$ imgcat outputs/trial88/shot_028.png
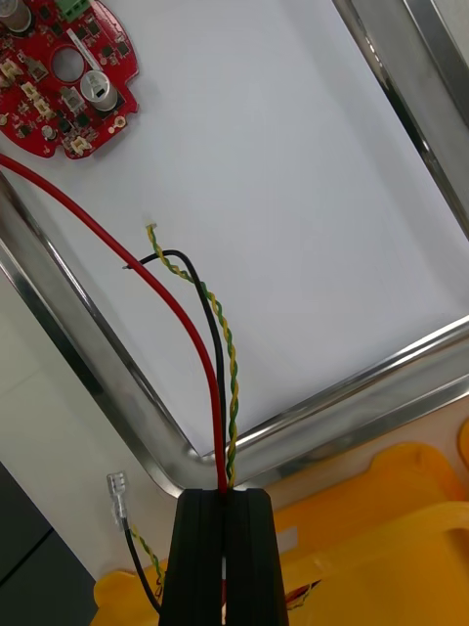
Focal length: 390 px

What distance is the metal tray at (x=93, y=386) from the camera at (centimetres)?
23.8
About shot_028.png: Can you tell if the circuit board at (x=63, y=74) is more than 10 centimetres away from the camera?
Yes.
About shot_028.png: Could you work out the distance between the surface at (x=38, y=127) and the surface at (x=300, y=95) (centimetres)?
15.0
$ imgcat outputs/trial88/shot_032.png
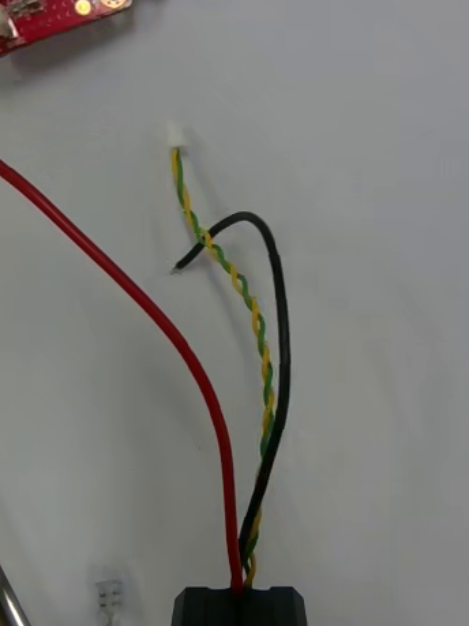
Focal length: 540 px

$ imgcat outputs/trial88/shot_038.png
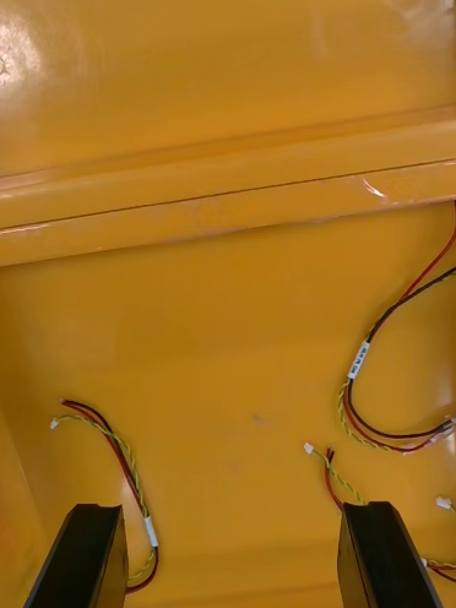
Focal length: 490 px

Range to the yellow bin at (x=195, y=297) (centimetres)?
27.4
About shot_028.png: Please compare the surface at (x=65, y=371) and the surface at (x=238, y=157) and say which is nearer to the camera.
surface at (x=238, y=157)
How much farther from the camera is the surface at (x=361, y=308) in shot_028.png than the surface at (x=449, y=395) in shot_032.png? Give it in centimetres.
9.7
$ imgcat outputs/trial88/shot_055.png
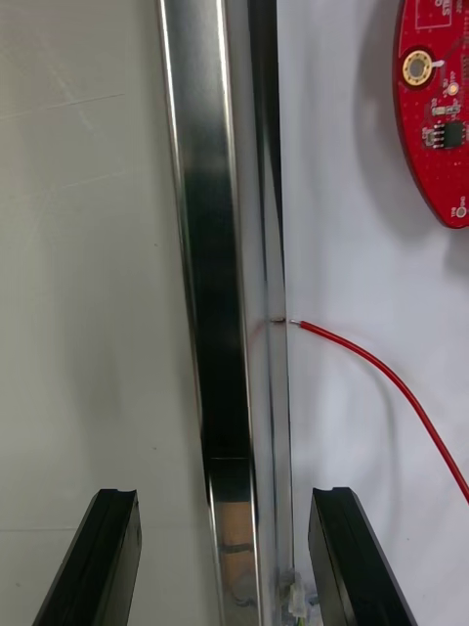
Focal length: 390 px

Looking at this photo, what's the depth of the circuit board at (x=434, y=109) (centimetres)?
7.8
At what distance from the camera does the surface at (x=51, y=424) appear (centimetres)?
12.5
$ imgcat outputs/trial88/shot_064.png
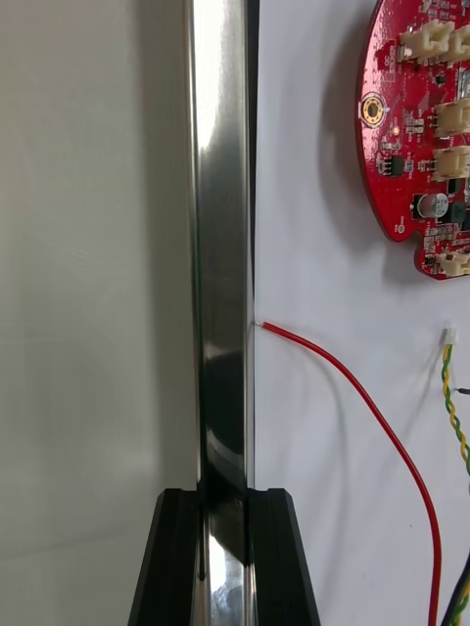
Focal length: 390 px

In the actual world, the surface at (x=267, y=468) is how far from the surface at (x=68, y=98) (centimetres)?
14.1
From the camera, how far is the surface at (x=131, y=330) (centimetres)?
11.7
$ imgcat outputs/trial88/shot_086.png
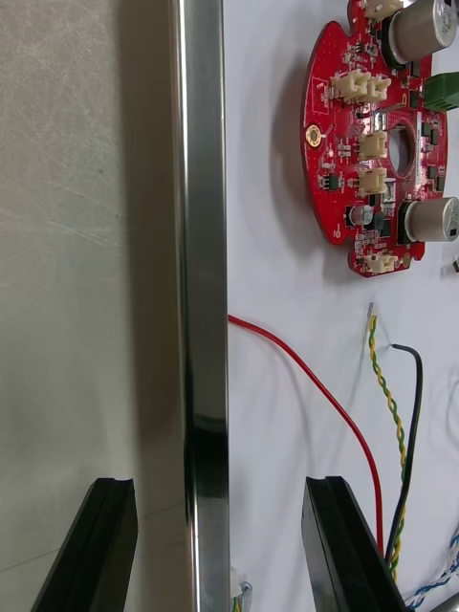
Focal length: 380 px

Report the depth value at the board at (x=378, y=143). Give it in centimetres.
12.6
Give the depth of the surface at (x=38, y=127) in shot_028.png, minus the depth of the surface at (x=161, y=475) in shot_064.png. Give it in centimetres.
9.0
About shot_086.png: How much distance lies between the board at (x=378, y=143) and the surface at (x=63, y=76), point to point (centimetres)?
9.8
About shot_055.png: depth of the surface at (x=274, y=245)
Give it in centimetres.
10.0
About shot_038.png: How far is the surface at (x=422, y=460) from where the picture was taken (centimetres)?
30.8
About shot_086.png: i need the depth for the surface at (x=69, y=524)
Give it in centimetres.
11.2
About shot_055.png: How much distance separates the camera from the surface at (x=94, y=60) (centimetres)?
9.3
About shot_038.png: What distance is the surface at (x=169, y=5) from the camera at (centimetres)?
22.4
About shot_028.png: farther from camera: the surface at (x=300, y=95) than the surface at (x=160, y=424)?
No.
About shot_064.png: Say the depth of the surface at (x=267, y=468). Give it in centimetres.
15.2
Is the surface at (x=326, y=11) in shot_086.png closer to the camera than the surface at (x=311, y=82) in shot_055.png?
No.
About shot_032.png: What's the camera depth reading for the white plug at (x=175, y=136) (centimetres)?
12.6
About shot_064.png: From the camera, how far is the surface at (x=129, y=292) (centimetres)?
11.4
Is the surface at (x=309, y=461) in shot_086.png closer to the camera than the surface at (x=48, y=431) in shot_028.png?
Yes.
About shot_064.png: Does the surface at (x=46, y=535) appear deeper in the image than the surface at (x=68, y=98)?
Yes.
